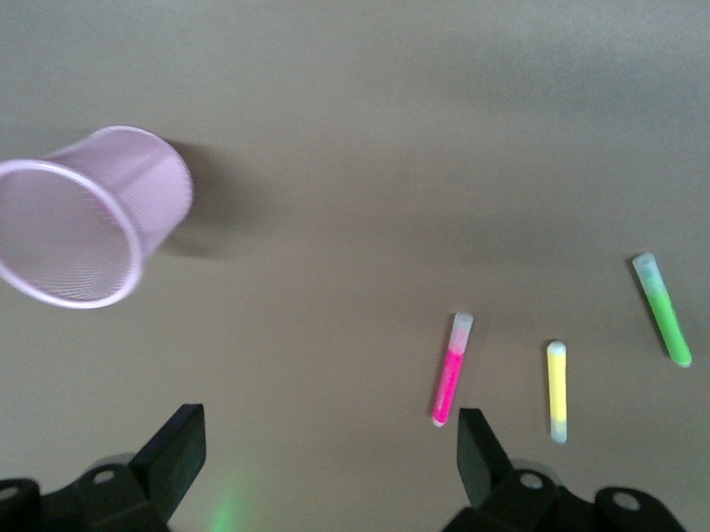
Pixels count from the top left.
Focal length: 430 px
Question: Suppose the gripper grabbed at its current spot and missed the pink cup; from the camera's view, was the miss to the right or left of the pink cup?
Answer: right

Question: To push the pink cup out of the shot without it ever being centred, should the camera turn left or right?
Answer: right

